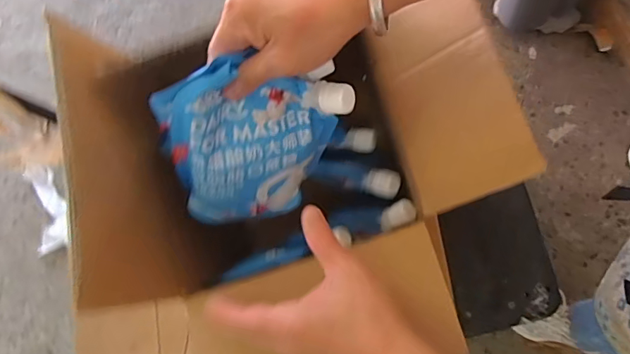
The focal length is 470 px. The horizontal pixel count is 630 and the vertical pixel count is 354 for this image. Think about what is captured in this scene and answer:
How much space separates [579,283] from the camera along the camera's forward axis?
3.736 ft

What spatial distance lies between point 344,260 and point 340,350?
0.062m

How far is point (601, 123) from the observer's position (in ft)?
3.919

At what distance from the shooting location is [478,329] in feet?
3.293

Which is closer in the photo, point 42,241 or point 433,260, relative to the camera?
point 433,260

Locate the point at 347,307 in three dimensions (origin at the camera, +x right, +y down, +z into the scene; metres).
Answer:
(0.025, 0.092, 0.341)

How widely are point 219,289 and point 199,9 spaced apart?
4.252ft

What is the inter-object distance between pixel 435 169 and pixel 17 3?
5.818 ft

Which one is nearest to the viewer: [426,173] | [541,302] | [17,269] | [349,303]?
[349,303]

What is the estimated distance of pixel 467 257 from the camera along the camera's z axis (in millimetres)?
1050

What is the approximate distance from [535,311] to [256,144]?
85.4 cm

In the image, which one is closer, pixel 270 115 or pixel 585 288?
pixel 270 115

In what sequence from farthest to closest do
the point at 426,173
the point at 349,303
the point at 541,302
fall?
the point at 541,302 → the point at 426,173 → the point at 349,303

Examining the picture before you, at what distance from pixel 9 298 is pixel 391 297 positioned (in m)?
1.389

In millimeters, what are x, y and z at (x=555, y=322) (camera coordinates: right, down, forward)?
(556, 334, 1041)

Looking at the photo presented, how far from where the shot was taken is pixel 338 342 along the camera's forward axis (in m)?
0.337

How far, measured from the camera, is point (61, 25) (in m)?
0.414

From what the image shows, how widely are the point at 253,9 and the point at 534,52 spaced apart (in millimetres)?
1201

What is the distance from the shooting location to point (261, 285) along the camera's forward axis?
448 mm

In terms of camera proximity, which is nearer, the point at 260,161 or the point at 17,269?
the point at 260,161

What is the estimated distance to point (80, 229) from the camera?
0.373 meters

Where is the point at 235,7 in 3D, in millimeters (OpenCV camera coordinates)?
(-51, -114, 313)

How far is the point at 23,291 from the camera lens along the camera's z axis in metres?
1.417
